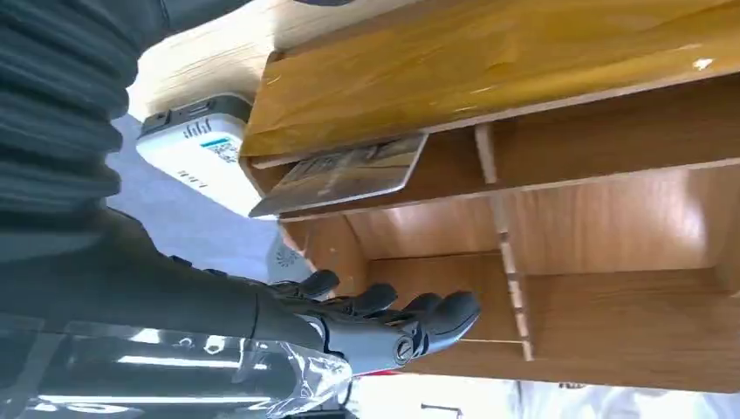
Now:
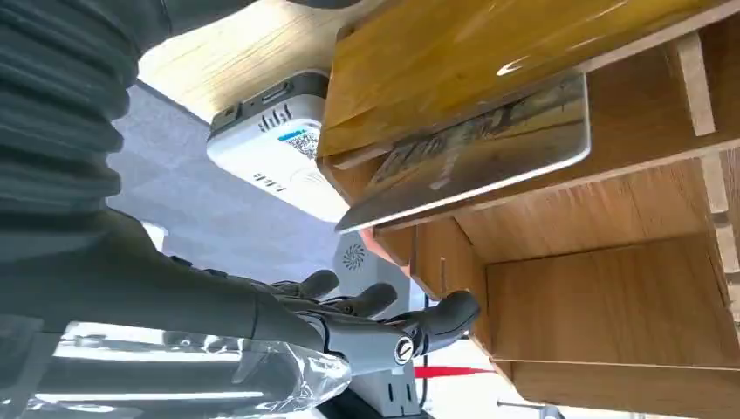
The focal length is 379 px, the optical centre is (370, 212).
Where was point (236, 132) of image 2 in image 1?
[163, 134]
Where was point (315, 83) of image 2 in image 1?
[233, 105]
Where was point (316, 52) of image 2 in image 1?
[237, 79]
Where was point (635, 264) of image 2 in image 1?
[472, 266]
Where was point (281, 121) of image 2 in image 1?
[202, 132]
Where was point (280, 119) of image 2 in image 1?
[202, 130]
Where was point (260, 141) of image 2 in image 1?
[184, 145]
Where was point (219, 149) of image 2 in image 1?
[148, 147]
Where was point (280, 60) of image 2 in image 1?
[206, 81]
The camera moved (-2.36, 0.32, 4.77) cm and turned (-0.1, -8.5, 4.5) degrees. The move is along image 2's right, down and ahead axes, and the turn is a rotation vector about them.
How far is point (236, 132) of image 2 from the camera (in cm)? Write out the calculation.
Match in image 1: (163, 134)
Lens distortion: small
With the camera's turn undone = (163, 134) rotated by (0.1, 8.5, -4.5) degrees = (226, 152)
Disparity in y = 152 - 132 = 20 px
Pixels from centre = 152 - 212 = -60 px
Depth = (focal length × move down - pixels from centre × move ahead) / disparity = (379 × 0.32 - (-60) × 4.77) / 20 = (121.28 - (-286.2)) / 20 = 407.48 / 20 = 20.4 cm
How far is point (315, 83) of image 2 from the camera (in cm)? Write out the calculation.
Match in image 1: (233, 105)
Lens distortion: small
With the camera's turn undone = (233, 105) rotated by (0.1, 8.5, -4.5) degrees = (286, 117)
Disparity in y = 117 - 83 = 34 px
Pixels from centre = 117 - 212 = -95 px
Depth = (focal length × move down - pixels from centre × move ahead) / disparity = (379 × 0.32 - (-95) × 4.77) / 34 = (121.28 - (-453.15)) / 34 = 574.43 / 34 = 16.9 cm
